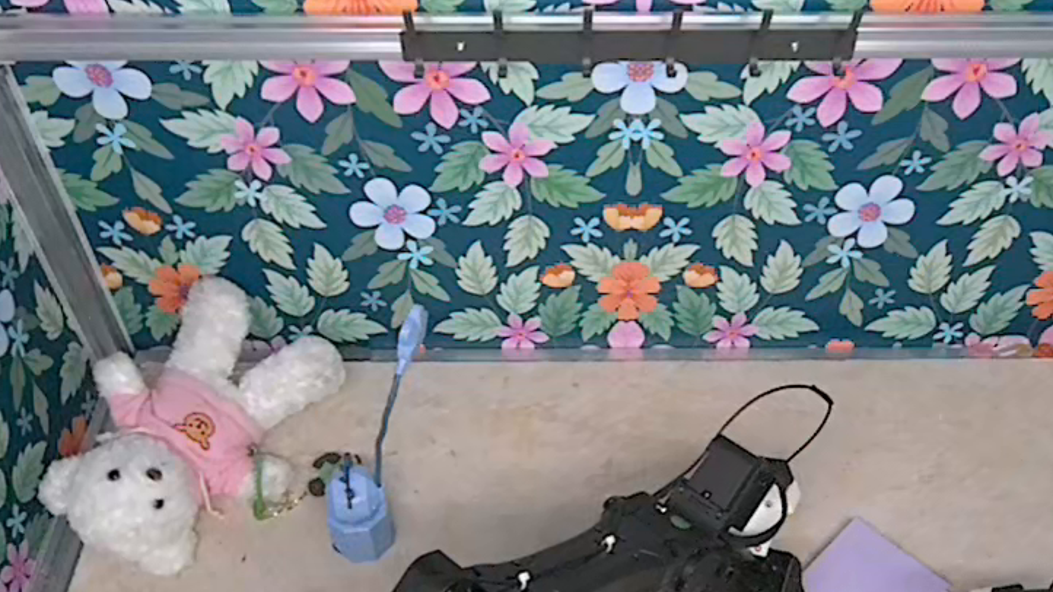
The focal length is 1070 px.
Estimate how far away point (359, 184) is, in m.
1.086
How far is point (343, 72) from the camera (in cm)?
98.9
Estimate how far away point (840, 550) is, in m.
1.044
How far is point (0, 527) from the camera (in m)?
1.058
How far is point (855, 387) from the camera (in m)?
1.214
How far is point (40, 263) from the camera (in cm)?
112.2
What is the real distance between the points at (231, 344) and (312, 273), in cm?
12.5
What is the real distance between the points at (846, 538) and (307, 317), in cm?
64.3
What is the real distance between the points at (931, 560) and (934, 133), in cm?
42.0
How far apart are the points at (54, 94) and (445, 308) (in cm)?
43.5
